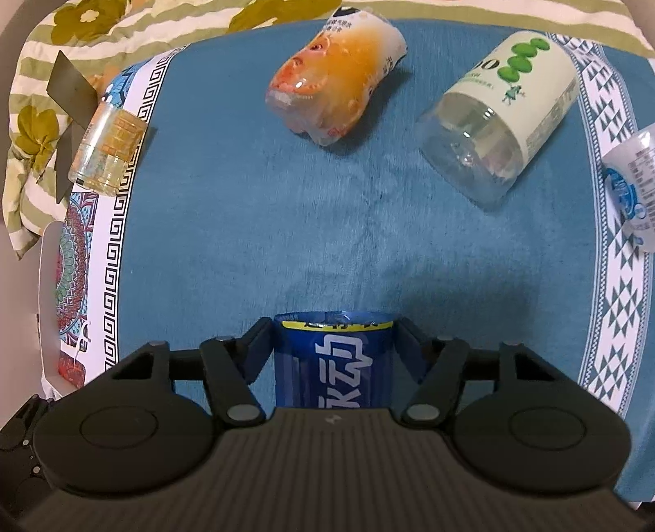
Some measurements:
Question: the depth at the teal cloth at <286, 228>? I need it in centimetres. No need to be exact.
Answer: 20

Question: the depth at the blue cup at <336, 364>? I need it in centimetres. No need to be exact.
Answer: 12

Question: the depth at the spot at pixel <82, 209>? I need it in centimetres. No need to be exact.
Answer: 27

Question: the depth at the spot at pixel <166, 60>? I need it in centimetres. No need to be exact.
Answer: 25

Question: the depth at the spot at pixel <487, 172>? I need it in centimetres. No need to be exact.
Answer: 15

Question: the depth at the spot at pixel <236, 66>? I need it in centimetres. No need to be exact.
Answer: 23

